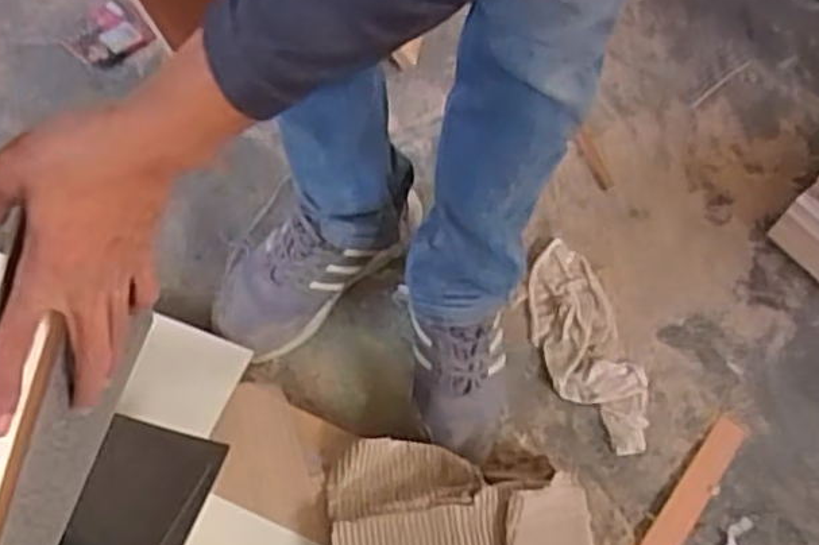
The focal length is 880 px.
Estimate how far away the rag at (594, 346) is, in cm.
101.3
